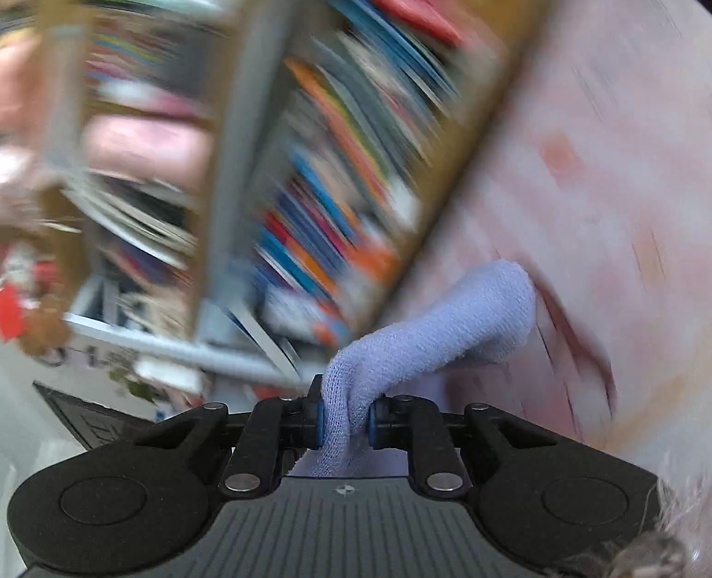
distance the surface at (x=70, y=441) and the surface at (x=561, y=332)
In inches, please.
141.0 inches

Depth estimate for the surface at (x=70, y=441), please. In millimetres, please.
2082 millimetres

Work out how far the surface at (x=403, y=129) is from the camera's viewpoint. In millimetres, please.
433 millimetres

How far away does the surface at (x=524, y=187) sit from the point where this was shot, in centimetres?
30.4 centimetres

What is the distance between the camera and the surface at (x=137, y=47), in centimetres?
28.1 centimetres

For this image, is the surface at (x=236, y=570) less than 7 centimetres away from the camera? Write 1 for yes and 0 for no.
1

